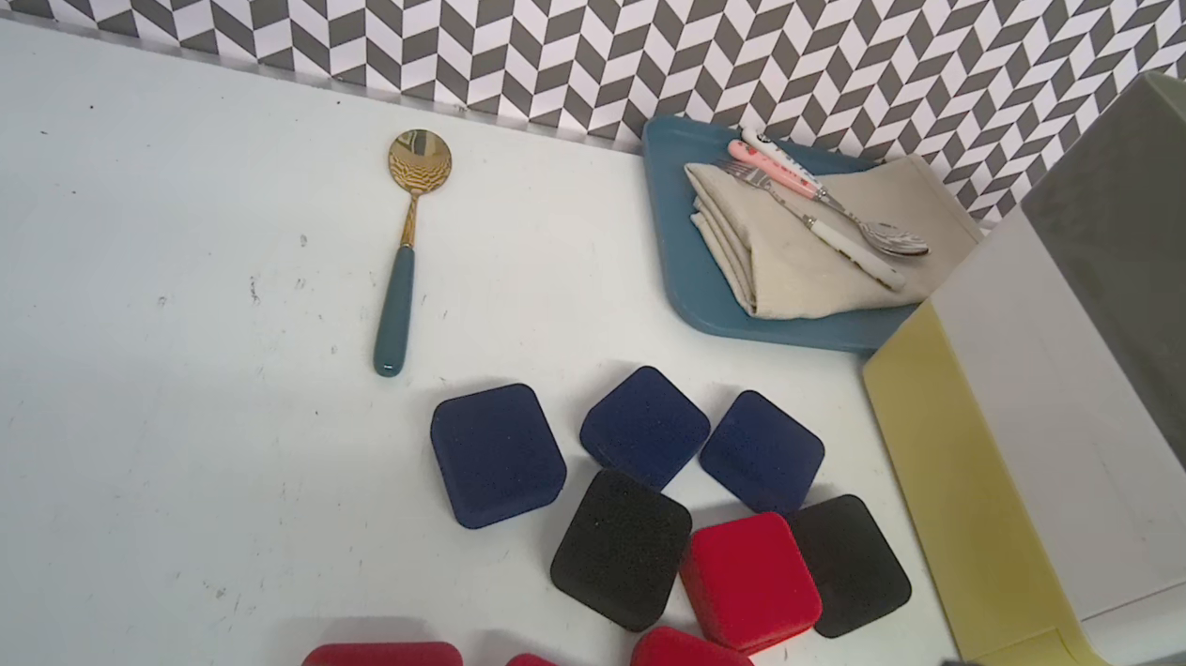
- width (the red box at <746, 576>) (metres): 0.062
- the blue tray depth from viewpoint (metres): 0.525
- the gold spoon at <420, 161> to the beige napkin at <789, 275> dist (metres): 0.268
